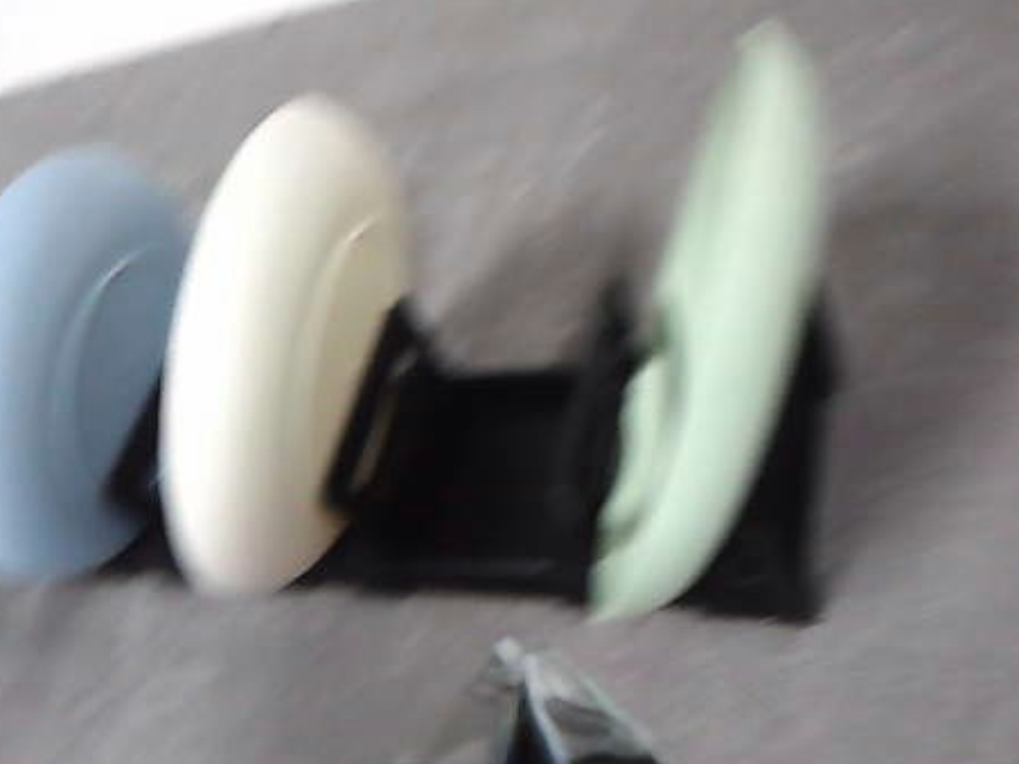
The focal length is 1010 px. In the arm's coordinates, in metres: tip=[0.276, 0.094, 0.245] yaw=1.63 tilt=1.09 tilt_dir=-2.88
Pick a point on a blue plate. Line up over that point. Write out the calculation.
Blue plate: at (48, 339)
Going straight down, the gripper lands: below the image
Error right in the image ~ -0.235 m
Error up in the image ~ 0.234 m
Image right, in the arm's axes = (cos(yaw), sin(yaw)) = (cos(1.63), sin(1.63)) = (-0.059, 0.998)
Image up, in the arm's axes = (-sin(yaw), cos(yaw)) = (-0.998, -0.059)
Move = error right * image right + error up * image up = -0.235 * (-0.059, 0.998) + 0.234 * (-0.998, -0.059) = (-0.220, -0.248) m
Target = tip + move = (0.276, 0.094) + (-0.220, -0.248) = (0.056, -0.154) m
Distance to move = sqrt((-0.220)**2 + (-0.248)**2) = 0.332 m
Lined up already (within 0.02 m)? 0.332 >= 0.02, so no
